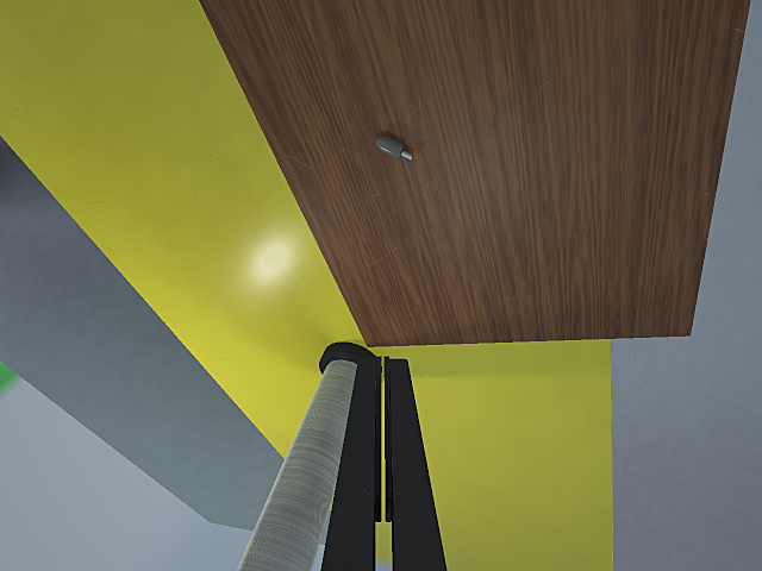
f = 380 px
fingertip-to-plug at <393, 148> distance	27.1cm.
L/R of pixel <417, 211> w.r.t. gripper	Right.
side offset from the gripper to pixel <169, 183>	24.1cm to the left.
pixel <260, 110> distance (gripper tips)	33.1cm.
fingertip plane to pixel <169, 183>	35.2cm.
